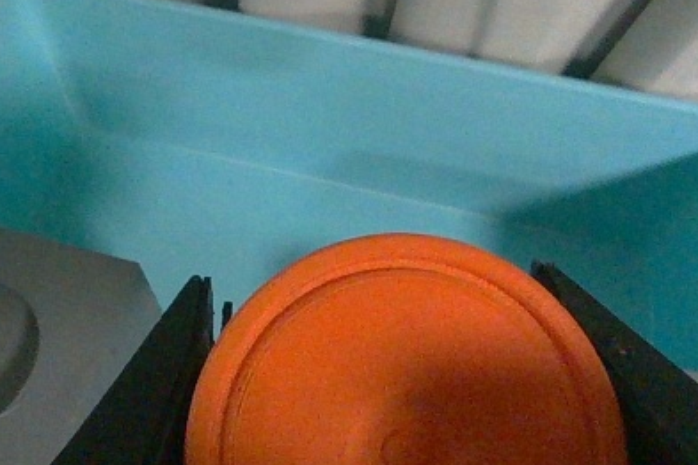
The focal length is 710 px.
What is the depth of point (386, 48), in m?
0.282
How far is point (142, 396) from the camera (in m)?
0.073
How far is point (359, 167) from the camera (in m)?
0.350
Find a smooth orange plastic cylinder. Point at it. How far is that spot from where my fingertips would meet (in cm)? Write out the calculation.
Where the fingertips would meet: pixel (340, 288), depth: about 10.0 cm
Smooth orange plastic cylinder: pixel (407, 401), depth: about 7.7 cm
Forward = object depth - fingertip depth = 7.7 - 10.0 = -2.3 cm
Right of the fingertips: about 0.6 cm
Down from the fingertips: about 0.7 cm
Straight-line distance = sqrt(forward^2 + right^2 + down^2) = sqrt((-2.3)^2 + 0.6^2 + 0.7^2) = 2.5 cm
